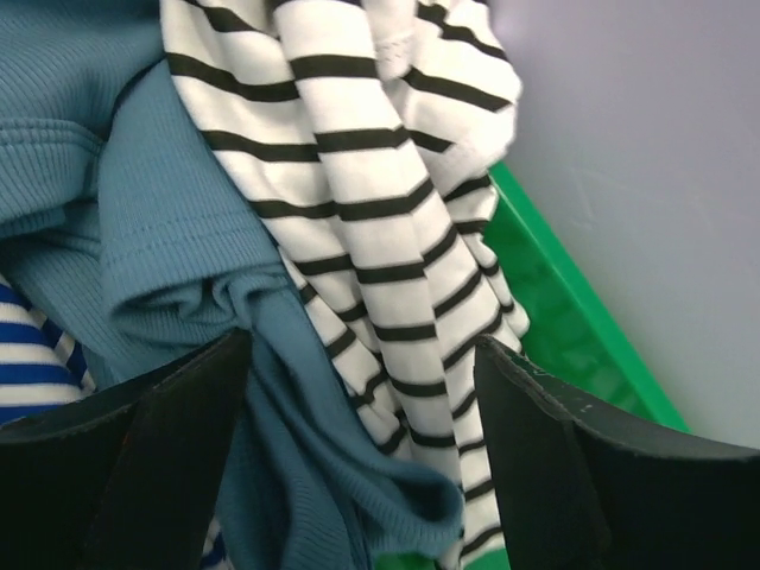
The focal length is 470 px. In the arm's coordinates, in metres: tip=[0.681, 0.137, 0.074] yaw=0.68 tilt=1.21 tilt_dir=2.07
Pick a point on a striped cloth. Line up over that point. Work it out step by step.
Striped cloth: at (43, 367)
Going straight down, the gripper lands at: (359, 343)
Error right in the picture ≈ -0.084 m
Error up in the picture ≈ -0.013 m
Picture right, in the arm's axes = (cos(yaw), sin(yaw)) = (cos(0.68), sin(0.68)) = (0.778, 0.629)
Picture up, in the arm's axes = (-sin(yaw), cos(yaw)) = (-0.629, 0.778)
Move = error right * picture right + error up * picture up = -0.084 * (0.778, 0.629) + (-0.013) * (-0.629, 0.778) = (-0.057, -0.063) m
New position = tip + move = (0.681, 0.137) + (-0.057, -0.063) = (0.624, 0.074) m
Distance to move = sqrt((-0.057)^2 + (-0.063)^2) = 0.085 m
Already lined up (within 0.02 m)? 0.085 >= 0.02, so no
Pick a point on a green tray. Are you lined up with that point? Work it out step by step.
Green tray: at (574, 339)
Going straight down, the gripper lands at: (359, 343)
Error right in the picture ≈ 0.084 m
Error up in the picture ≈ 0.007 m
Picture right, in the arm's axes = (cos(yaw), sin(yaw)) = (cos(0.68), sin(0.68)) = (0.778, 0.629)
Picture up, in the arm's axes = (-sin(yaw), cos(yaw)) = (-0.629, 0.778)
Move = error right * picture right + error up * picture up = 0.084 * (0.778, 0.629) + 0.007 * (-0.629, 0.778) = (0.061, 0.058) m
New position = tip + move = (0.681, 0.137) + (0.061, 0.058) = (0.742, 0.195) m
Distance to move = sqrt(0.061^2 + 0.058^2) = 0.084 m
Lined up (within 0.02 m)? 0.084 >= 0.02, so no
